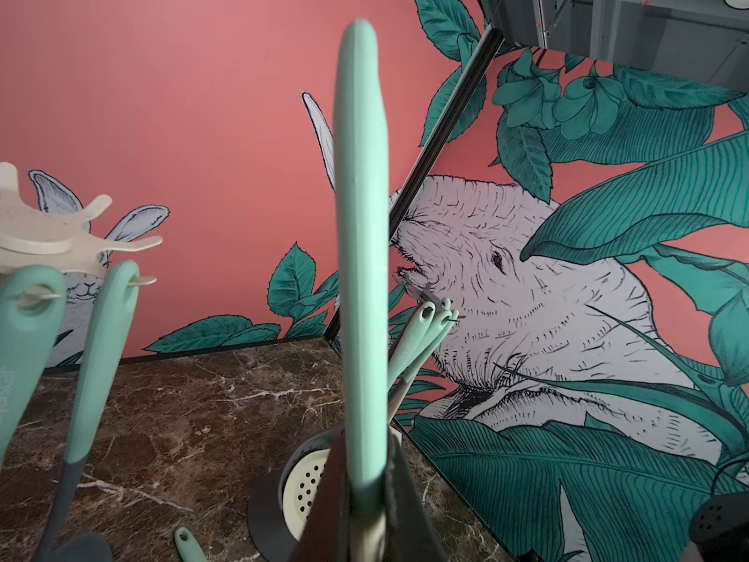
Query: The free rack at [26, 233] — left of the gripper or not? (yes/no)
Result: yes
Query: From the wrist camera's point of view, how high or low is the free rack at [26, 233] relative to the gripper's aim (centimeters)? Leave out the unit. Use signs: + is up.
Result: 4.6
